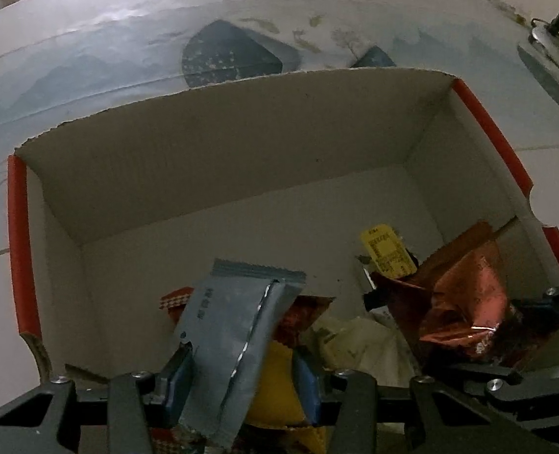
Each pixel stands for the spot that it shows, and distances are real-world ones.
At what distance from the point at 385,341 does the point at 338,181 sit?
142 mm

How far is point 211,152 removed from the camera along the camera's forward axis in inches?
8.31

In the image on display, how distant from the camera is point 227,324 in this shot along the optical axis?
0.482 feet

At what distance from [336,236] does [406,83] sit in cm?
12.0

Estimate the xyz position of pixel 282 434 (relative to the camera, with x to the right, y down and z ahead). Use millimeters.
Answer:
(4, 102, 162)

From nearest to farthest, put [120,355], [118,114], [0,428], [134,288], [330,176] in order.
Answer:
[0,428]
[118,114]
[120,355]
[134,288]
[330,176]

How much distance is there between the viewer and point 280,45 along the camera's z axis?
0.374 m

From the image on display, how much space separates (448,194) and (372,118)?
0.086 m

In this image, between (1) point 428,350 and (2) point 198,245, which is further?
(2) point 198,245

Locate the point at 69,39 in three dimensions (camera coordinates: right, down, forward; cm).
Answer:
(-24.0, -23.5, 34.6)

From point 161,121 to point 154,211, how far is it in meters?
0.078

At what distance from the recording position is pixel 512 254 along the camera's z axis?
211 mm

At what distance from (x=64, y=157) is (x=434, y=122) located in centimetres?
25.0

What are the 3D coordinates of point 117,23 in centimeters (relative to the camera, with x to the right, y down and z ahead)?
(-18.6, -25.5, 36.6)

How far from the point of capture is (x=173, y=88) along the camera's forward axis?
1.045 feet

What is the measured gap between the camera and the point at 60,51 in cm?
33.3

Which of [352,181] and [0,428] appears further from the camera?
[352,181]

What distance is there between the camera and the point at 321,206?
0.274m

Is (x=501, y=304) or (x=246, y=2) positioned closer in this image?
(x=501, y=304)

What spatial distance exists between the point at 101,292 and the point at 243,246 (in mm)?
101

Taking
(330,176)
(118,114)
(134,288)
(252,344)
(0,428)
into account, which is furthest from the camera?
(330,176)

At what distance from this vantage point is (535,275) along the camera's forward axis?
19.4cm

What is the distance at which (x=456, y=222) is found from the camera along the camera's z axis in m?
0.263
